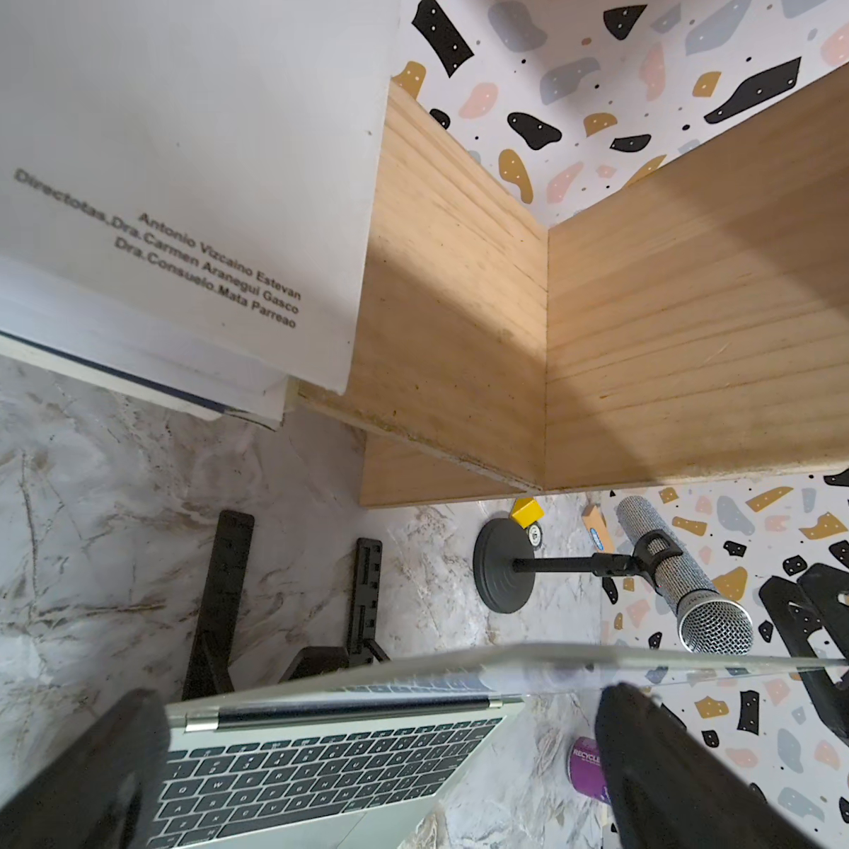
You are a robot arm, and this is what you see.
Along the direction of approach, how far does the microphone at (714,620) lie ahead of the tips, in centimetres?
19.9
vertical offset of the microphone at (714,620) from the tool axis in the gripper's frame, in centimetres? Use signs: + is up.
-18.4
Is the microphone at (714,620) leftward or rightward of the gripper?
right
